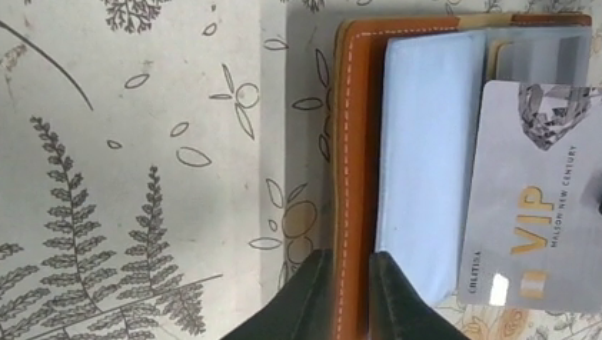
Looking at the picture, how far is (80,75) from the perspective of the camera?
13.1 cm

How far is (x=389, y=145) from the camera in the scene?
0.167 meters

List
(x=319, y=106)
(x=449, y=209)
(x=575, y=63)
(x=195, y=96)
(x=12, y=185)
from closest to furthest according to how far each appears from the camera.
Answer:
(x=12, y=185), (x=195, y=96), (x=319, y=106), (x=449, y=209), (x=575, y=63)

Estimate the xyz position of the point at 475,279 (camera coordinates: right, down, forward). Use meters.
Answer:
(0.063, 0.040, 0.217)

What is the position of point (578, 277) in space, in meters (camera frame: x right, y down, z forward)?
(0.098, 0.038, 0.208)

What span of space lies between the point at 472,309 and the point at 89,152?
0.590 feet

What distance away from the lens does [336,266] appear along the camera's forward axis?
0.173 meters

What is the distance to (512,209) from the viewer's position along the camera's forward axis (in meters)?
0.207

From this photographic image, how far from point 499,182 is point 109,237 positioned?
128mm

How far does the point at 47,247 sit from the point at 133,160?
0.084 ft

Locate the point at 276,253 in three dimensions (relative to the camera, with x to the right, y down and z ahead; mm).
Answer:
(-7, 24, 177)

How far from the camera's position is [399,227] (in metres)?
0.182

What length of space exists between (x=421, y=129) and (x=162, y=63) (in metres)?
0.077

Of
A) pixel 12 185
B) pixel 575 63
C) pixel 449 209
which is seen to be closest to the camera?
pixel 12 185

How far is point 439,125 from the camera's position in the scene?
0.608 feet

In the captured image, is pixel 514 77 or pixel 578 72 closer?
pixel 514 77

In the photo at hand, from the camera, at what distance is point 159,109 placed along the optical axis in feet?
0.471

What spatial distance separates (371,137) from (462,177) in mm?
51

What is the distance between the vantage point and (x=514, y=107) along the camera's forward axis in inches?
7.77

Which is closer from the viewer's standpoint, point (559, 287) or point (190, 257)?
point (190, 257)

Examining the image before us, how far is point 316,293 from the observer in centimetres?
11.2

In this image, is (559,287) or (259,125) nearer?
(259,125)
